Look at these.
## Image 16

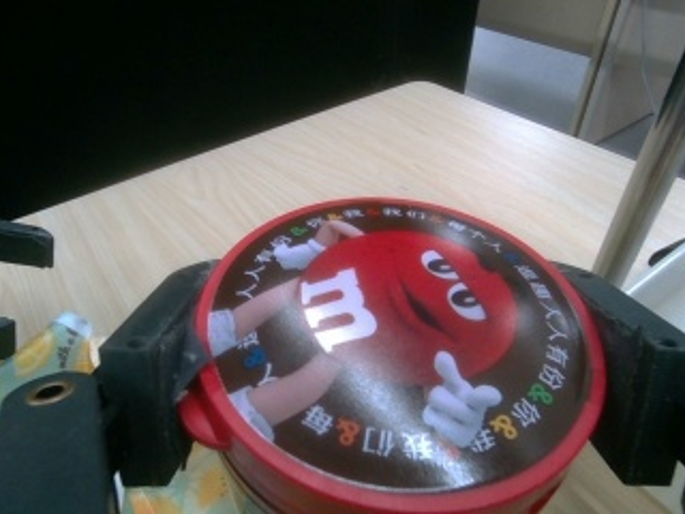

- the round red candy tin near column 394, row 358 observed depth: 7.2 centimetres
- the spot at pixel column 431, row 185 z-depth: 43.2 centimetres
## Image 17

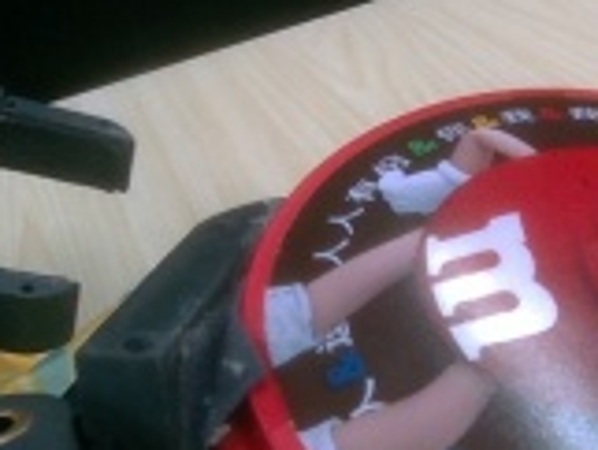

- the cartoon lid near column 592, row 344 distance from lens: 7.0 centimetres
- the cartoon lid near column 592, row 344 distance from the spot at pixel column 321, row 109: 35.1 centimetres
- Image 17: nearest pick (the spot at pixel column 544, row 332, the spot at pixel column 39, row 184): the spot at pixel column 544, row 332
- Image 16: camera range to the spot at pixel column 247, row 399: 6.6 centimetres
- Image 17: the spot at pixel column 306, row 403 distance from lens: 7.1 centimetres
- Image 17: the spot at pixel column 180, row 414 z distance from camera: 7.1 centimetres
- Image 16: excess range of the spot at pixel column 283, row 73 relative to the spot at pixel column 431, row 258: 95.2 centimetres
